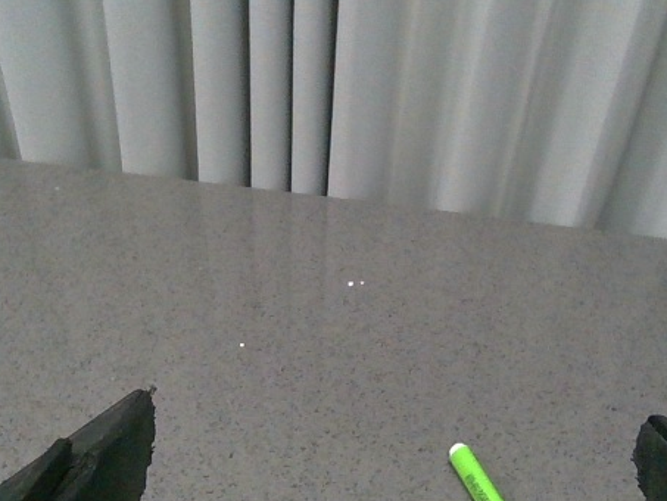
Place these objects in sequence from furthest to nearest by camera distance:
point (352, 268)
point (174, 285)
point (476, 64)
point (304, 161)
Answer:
point (304, 161)
point (476, 64)
point (352, 268)
point (174, 285)

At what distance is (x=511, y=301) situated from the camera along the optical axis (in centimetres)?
54.8

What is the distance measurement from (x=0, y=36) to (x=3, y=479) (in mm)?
546

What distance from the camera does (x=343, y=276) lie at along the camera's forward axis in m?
0.572

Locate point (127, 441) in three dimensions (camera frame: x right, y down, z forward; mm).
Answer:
(-31, 29, 87)

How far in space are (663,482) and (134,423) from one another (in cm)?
8.3

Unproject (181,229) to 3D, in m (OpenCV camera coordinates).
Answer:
(-0.165, -0.023, 0.645)

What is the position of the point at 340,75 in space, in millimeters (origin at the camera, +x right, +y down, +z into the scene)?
(8, -190, 655)

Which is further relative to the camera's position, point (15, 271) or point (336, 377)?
point (15, 271)

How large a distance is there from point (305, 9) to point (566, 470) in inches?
19.84

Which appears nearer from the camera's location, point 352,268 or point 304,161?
point 352,268

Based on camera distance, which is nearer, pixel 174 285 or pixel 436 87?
pixel 174 285

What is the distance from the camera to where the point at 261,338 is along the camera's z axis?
19.02 inches

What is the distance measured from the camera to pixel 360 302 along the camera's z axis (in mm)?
534

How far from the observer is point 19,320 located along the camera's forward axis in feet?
1.608

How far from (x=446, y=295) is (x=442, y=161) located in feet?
0.683

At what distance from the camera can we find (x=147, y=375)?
43.8 centimetres

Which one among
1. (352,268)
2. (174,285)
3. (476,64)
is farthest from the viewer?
(476,64)

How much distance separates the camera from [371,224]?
67.6 centimetres

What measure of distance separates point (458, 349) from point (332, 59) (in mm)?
358

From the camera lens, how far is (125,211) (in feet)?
2.229

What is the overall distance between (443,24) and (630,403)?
42.0cm

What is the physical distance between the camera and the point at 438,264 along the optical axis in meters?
0.601
